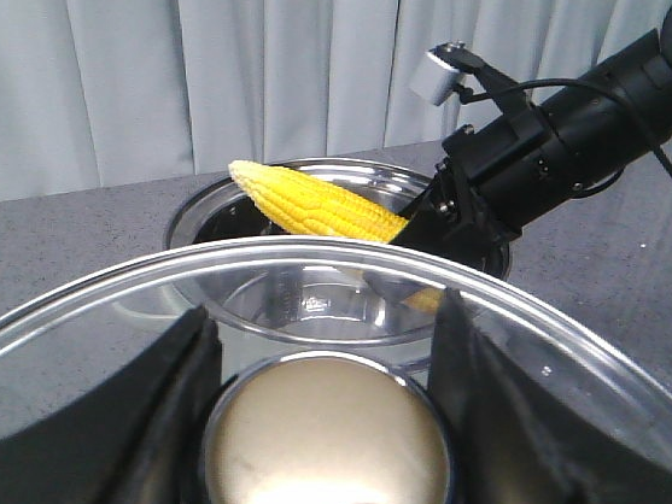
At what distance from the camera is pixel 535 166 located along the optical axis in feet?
1.06

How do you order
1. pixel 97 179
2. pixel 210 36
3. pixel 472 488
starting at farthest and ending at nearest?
pixel 97 179, pixel 210 36, pixel 472 488

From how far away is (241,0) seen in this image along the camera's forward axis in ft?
2.25

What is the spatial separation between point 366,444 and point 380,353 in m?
0.10

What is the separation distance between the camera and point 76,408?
0.270ft

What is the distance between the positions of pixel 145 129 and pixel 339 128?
10.42 inches

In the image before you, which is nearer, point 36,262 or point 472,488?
point 472,488

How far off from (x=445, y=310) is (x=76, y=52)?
636 millimetres

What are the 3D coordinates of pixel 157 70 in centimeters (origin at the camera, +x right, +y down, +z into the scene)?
(-20.9, -21.2, 68.6)

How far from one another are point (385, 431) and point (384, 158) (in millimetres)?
770

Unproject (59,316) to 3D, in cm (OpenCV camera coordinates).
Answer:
(-7.7, 1.8, 16.7)

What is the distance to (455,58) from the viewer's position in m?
0.32

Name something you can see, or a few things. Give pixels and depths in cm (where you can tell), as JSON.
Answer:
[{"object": "corn", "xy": [320, 203], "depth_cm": 39.4}, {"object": "glass lid", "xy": [553, 361]}]

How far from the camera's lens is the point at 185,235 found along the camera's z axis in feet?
1.34

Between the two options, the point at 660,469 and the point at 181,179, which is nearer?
the point at 660,469

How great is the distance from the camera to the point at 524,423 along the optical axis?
84 mm

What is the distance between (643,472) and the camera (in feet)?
0.24

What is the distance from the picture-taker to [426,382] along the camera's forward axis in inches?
5.43
